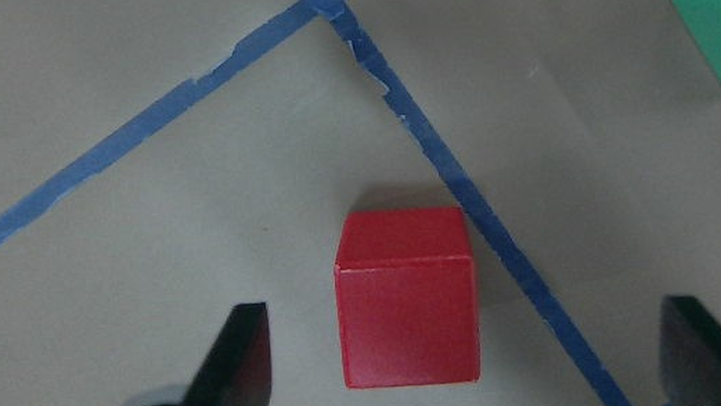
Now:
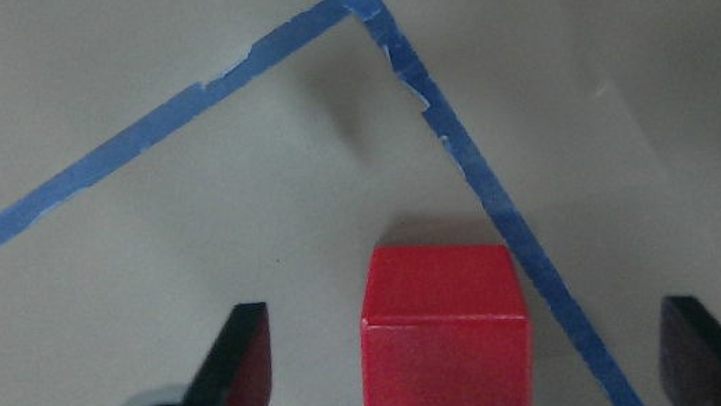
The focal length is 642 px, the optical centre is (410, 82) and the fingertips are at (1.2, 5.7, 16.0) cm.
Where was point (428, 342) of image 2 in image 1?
[391, 281]
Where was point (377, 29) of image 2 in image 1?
[341, 27]
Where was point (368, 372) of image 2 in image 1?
[342, 308]
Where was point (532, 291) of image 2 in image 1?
[483, 244]
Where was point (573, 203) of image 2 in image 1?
[515, 168]
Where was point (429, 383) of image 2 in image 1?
[393, 315]
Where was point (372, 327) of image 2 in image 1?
[344, 271]
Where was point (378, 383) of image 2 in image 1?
[350, 317]
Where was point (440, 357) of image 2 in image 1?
[401, 292]
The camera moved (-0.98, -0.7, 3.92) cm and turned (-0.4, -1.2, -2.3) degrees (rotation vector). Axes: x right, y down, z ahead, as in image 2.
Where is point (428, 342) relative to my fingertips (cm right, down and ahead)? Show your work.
In image 1: (391, 281)
Lens distortion: small
Corrected for the turn = (391, 281) rotated by (0.4, 1.2, 2.3) degrees = (397, 275)
Disparity in y = 275 - 342 = -67 px
Pixels from centre = 275 - 82 = 193 px
Depth = (focal length * move down - pixels from centre * move ahead) / disparity = (642 * (-0.7) - 193 * 3.92) / (-67) = (-449.4 - 756.56) / (-67) = -1205.96 / (-67) = 18.0 cm
Right of the camera = (x - centre x) * depth / focal length = (428 - 410) * 18.0 / 642 = 0.5 cm
Down from the camera = (y - centre y) * depth / focal length = (342 - 82) * 18.0 / 642 = 7.3 cm
Offset = (right, down, depth) - fingertips = (0.5, 7.3, 18.0) - (1.2, 5.7, 16.0) = (-0.7, 1.6, 2.0) cm
Between the fingers? no
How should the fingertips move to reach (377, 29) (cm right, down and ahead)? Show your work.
In image 1: (341, 27)
Lens distortion: small
Corrected for the turn = (341, 27) rotated by (0.4, 1.2, 2.3) degrees = (357, 20)
Disparity in x = 357 - 377 = -20 px
Pixels from centre = 357 - 410 = -53 px
Depth = (focal length * move right - pixels from centre * move ahead) / disparity = (642 * (-0.98) - (-53) * 3.92) / (-20) = (-629.16 - (-207.76)) / (-20) = -421.4 / (-20) = 21.1 cm
Right of the camera = (x - centre x) * depth / focal length = (377 - 410) * 21.1 / 642 = -1.1 cm
Down from the camera = (y - centre y) * depth / focal length = (29 - 82) * 21.1 / 642 = -1.7 cm
Offset = (right, down, depth) - fingertips = (-1.1, -1.7, 21.1) - (1.2, 5.7, 16.0) = (-2.3, -7.4, 5.1) cm
Between the fingers? no
